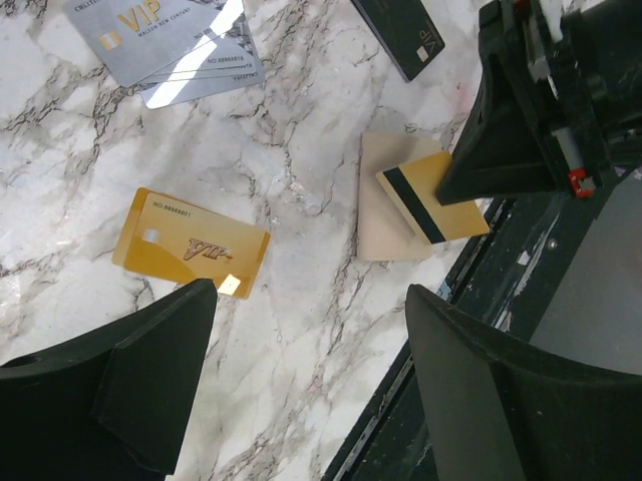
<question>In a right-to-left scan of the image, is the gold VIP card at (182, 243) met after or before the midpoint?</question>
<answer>after</answer>
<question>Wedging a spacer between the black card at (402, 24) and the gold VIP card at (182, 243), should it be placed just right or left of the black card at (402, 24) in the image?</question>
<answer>left</answer>
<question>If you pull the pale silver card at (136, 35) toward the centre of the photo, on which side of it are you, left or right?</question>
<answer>right</answer>
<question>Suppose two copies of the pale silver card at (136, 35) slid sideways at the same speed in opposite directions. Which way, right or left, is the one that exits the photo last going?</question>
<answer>right</answer>
